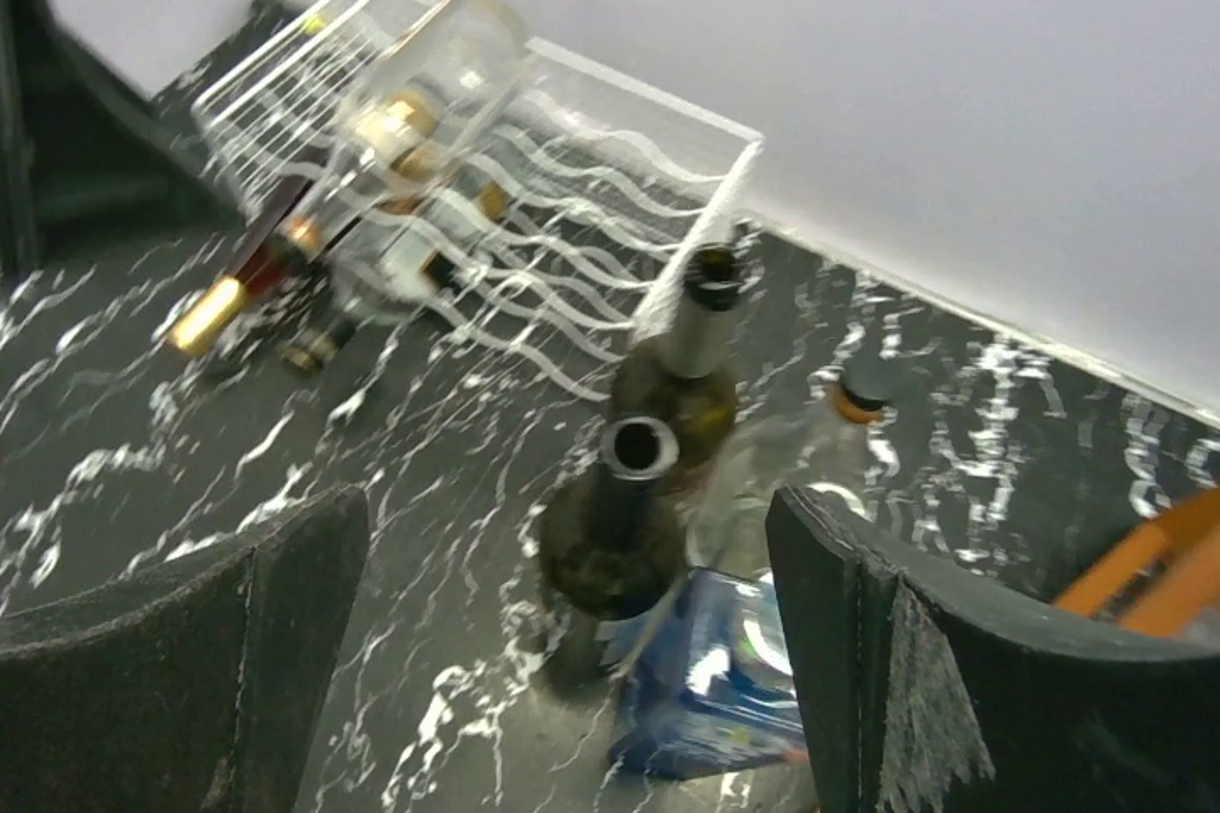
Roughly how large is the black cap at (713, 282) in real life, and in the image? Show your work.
Physical size: about 2.8 cm
Edge pixels: (713, 244), (713, 310)
Size in pixels = 310 - 244 = 66 px
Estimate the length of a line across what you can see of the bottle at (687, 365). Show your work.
Physical size: about 5.6 cm
Edge pixels: (643, 340), (735, 392)
Size in pixels = sqrt((735 - 643)^2 + (392 - 340)^2) = 106 px
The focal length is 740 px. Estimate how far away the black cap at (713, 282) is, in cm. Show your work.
Depth = focal length * physical size / size in pixels = 740 * 2.8 / 66 = 31.4 cm
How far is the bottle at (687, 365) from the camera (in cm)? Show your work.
Depth = focal length * physical size / size in pixels = 740 * 5.6 / 106 = 39.1 cm
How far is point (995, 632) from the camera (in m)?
0.072
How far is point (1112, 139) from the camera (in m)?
0.535
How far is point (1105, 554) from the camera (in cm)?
58.0
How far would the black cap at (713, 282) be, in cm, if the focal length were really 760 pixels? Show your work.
Depth = focal length * physical size / size in pixels = 760 * 2.8 / 66 = 32.2 cm
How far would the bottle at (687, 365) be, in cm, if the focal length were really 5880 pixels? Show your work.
Depth = focal length * physical size / size in pixels = 5880 * 5.6 / 106 = 310.6 cm
